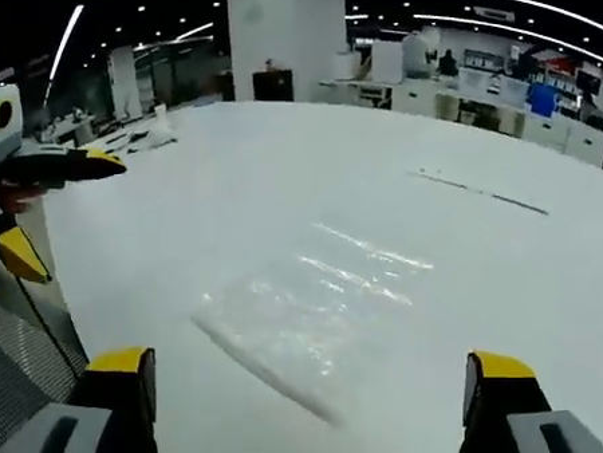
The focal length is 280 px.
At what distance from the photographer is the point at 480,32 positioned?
4.248 metres

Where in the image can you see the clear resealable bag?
(300, 316)

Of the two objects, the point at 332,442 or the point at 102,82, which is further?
the point at 102,82

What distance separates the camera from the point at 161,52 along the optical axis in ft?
14.861

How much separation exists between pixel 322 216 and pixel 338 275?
0.405 feet

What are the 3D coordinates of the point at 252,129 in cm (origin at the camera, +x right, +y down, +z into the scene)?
(-16.3, -32.0, 88.6)

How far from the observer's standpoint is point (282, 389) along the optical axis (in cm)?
19.5

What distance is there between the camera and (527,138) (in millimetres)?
1566

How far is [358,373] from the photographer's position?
0.665ft

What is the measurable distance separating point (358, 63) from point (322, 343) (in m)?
2.570

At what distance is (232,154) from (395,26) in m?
6.000

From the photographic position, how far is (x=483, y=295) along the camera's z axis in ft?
0.823

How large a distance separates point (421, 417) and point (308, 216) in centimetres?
30.2

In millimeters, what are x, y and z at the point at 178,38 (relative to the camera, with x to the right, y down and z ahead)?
(-2620, -3921, 4562)

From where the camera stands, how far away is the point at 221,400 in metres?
0.186

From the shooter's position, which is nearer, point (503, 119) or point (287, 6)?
point (287, 6)

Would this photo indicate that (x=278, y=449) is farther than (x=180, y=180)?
No

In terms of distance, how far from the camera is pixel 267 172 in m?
0.560
